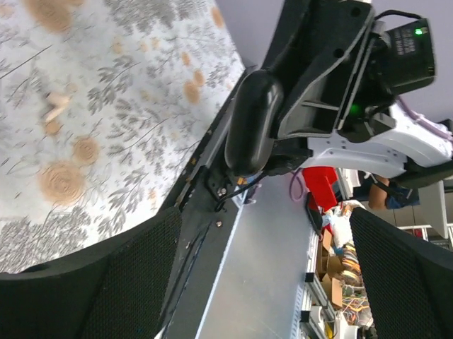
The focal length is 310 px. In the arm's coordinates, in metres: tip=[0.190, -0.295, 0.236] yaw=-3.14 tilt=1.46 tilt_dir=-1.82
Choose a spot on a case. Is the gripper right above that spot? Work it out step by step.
Case: pixel (253, 120)
Where the gripper would land: (7, 245)
Error right in the picture ≈ -0.002 m
Error up in the picture ≈ 0.053 m
Picture right, in the arm's axes = (cos(yaw), sin(yaw)) = (cos(-3.14), sin(-3.14)) = (-1.000, -0.002)
Picture up, in the arm's axes = (-sin(yaw), cos(yaw)) = (0.002, -1.000)
Move = error right × picture right + error up × picture up = -0.002 × (-1.000, -0.002) + 0.053 × (0.002, -1.000) = (0.002, -0.053) m
New position = tip + move = (0.190, -0.295) + (0.002, -0.053) = (0.192, -0.348) m
Distance to move = √(0.002² + (-0.053)²) = 0.053 m
Lined up (within 0.02 m)? 0.053 ≥ 0.02, so no
